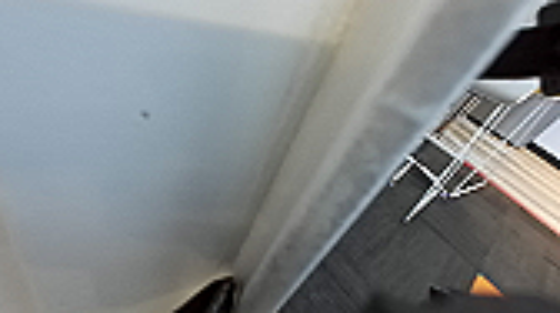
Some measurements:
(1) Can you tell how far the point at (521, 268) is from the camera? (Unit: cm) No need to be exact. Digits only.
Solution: 166
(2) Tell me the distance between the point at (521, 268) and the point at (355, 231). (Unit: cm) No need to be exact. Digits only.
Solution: 103
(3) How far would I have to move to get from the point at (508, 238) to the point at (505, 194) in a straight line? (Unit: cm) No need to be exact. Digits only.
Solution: 50
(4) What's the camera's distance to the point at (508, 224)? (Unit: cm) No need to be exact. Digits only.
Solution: 192
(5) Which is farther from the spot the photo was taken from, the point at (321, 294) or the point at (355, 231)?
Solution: point at (355, 231)
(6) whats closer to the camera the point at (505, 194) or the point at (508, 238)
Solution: point at (508, 238)
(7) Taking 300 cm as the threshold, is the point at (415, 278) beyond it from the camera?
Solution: No.
